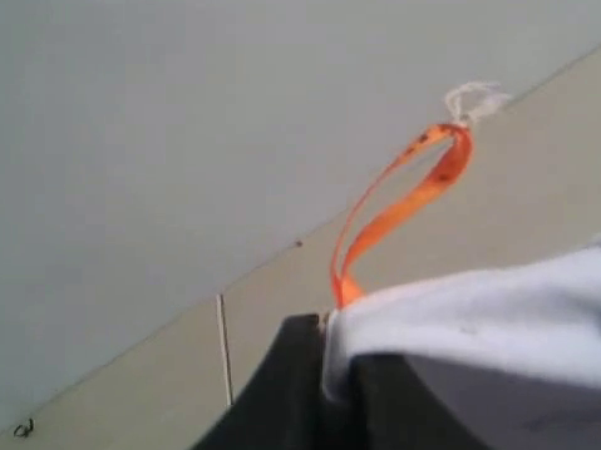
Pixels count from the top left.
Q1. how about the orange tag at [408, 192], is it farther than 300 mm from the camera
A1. Yes

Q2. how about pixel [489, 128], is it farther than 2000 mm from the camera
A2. No

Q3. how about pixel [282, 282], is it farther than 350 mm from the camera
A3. Yes

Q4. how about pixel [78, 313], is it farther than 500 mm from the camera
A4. Yes

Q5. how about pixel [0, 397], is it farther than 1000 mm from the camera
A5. No

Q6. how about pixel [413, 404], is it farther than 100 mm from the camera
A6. No

